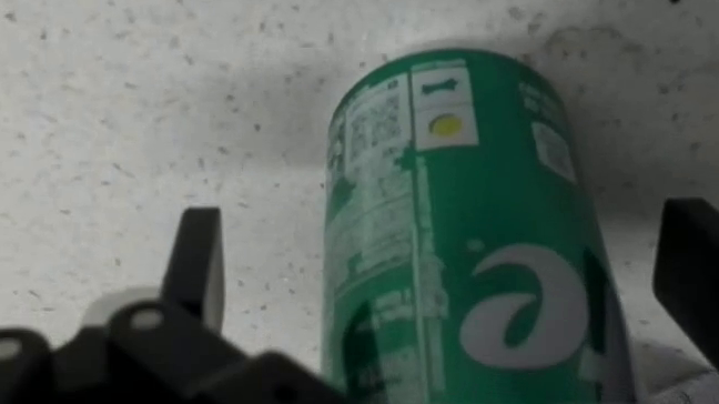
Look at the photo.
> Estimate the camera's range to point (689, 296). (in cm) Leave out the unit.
16.0
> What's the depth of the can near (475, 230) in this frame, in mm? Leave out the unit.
148
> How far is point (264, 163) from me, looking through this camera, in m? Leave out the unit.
0.212
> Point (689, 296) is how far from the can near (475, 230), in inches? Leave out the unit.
1.8
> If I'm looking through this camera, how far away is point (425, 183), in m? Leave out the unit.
0.155
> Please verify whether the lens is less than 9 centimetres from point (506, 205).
no
